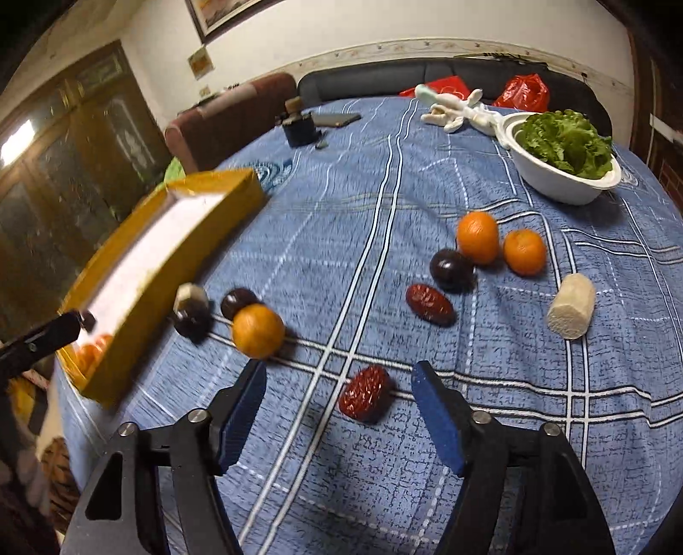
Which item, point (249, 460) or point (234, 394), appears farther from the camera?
point (249, 460)

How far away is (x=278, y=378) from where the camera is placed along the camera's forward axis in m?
0.154

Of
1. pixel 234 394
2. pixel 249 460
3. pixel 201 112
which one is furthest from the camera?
pixel 201 112

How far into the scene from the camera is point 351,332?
16.2 centimetres

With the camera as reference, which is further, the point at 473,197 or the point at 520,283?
the point at 473,197

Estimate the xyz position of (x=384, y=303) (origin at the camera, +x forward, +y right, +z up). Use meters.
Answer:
(0.169, 0.031, -0.006)

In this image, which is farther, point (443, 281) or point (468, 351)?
point (443, 281)

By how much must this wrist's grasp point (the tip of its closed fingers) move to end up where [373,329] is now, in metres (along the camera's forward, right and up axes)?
(0.030, 0.021, 0.015)

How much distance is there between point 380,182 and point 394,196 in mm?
34

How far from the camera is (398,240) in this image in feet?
0.661

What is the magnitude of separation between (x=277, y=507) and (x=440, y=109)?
0.542 meters

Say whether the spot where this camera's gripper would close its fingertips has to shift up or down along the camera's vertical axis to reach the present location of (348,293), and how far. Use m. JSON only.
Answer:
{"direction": "up", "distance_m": 0.037}

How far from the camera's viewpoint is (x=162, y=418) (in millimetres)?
148

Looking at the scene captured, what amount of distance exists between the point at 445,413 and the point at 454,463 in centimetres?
1.8

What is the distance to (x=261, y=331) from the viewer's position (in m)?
0.149

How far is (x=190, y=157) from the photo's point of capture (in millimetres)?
1062

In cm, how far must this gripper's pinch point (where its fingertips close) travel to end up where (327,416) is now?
3.1

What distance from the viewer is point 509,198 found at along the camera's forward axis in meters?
0.177

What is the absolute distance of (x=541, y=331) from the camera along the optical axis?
0.410 ft

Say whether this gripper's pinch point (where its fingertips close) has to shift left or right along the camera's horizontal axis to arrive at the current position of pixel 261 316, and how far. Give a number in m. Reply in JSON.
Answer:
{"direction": "left", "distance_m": 0.047}

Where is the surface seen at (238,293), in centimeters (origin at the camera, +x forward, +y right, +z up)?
(18.1, -7.2, 0.1)

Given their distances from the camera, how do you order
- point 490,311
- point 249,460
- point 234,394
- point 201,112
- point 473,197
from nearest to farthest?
point 234,394
point 249,460
point 490,311
point 473,197
point 201,112

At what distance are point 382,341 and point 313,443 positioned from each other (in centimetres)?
7.1

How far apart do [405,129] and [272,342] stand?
15.38 inches

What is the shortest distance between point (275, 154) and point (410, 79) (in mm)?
1143

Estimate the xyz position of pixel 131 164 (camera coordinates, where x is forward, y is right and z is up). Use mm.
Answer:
(2046, -2409, 1516)

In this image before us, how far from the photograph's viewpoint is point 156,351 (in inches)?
7.54
